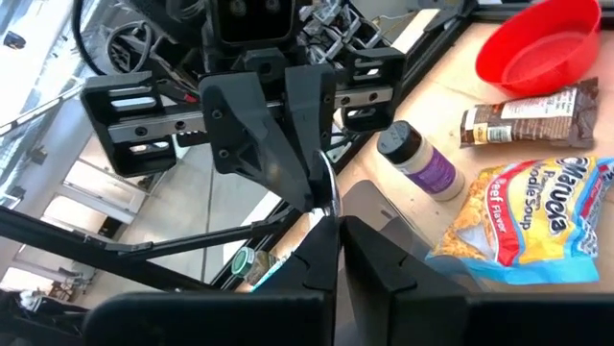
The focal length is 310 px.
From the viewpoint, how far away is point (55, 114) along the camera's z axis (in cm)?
395.0

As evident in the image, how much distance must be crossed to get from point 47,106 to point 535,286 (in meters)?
5.067

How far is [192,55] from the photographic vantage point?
26.1 cm

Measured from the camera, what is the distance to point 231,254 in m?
0.729

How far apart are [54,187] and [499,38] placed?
521.8 centimetres

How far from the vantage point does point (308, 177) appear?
141 mm

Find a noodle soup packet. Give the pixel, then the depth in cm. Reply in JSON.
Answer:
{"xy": [528, 216], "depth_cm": 24.9}

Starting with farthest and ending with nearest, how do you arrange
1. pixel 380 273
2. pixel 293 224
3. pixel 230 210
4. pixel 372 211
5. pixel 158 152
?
pixel 230 210
pixel 293 224
pixel 372 211
pixel 158 152
pixel 380 273

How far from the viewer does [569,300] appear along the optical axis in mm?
34

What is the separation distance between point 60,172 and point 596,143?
5241 millimetres

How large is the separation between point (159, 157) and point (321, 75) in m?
0.109

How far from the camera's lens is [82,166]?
425.9 centimetres

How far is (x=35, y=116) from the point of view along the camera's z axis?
376.1cm

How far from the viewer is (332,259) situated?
0.072 metres

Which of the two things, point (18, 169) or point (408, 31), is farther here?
point (18, 169)

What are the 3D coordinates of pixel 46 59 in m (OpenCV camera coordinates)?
(-3.113, -1.376, 3.647)

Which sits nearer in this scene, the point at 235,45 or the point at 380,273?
the point at 380,273

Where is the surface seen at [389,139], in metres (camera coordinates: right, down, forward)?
(0.087, -0.038, 0.336)

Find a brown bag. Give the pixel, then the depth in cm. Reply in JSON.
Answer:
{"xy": [528, 113], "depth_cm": 32.7}
